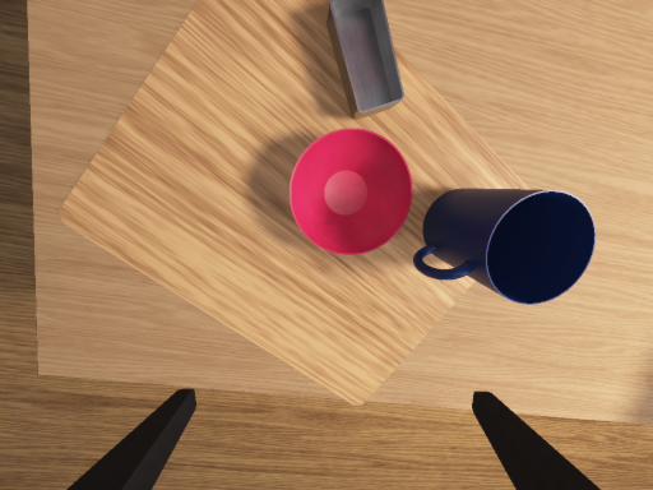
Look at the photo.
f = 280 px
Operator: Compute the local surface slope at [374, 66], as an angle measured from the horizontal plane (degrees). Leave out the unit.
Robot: 0
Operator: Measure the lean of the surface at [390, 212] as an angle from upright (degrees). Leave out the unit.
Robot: 44
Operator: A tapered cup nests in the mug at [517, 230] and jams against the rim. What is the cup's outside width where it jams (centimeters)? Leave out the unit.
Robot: 9.1
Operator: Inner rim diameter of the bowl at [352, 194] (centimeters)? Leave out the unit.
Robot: 12.0
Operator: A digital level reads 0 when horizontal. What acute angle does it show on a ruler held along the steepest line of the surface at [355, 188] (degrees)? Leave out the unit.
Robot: 0
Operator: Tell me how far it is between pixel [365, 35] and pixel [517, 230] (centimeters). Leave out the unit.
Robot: 25.7
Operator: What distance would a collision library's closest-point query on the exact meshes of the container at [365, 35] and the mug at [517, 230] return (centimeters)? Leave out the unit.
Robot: 11.1
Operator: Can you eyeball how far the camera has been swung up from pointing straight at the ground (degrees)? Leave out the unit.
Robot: 14
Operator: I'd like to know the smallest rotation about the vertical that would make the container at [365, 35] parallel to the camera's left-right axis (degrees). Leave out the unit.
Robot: 72
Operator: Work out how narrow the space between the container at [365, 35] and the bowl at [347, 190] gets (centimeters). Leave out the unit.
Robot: 1.7
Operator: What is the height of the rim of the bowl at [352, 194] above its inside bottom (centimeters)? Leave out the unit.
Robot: 3.6
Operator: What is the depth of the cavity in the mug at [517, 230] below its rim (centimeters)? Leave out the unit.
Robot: 11.4
